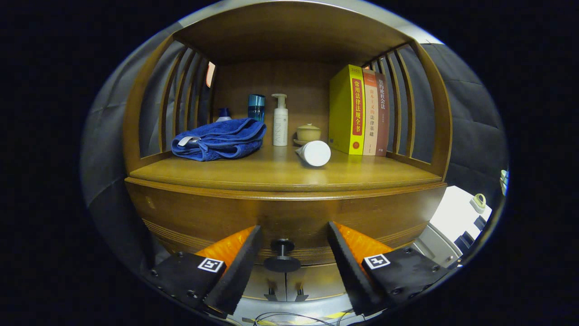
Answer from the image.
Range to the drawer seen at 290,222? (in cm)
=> Approx. 14.1 cm
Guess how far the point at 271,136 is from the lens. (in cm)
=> Approx. 46.6 cm
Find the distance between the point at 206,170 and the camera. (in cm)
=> Approx. 16.9 cm
